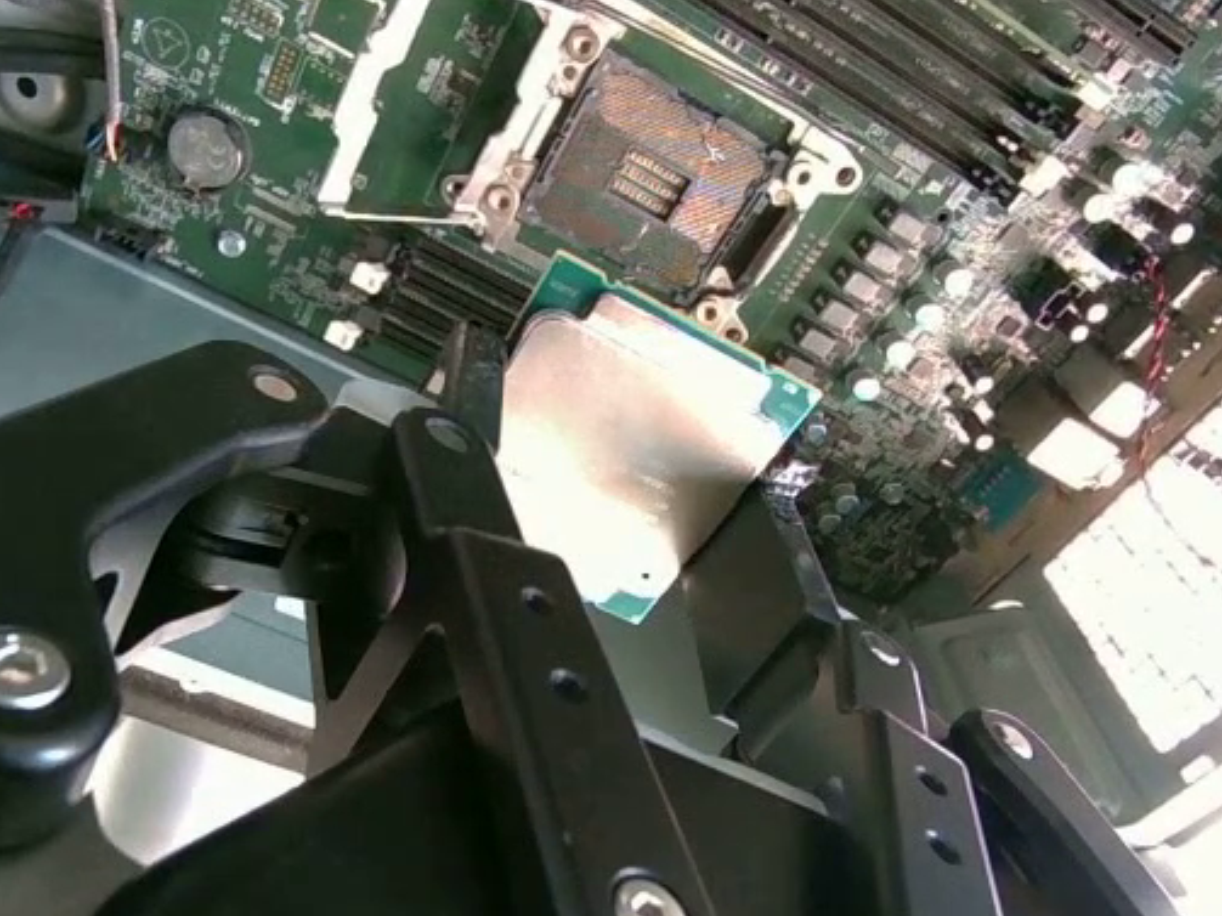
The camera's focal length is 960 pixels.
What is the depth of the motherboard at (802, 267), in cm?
28.0
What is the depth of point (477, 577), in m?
0.085
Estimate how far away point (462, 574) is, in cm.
8.5
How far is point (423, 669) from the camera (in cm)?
8.8
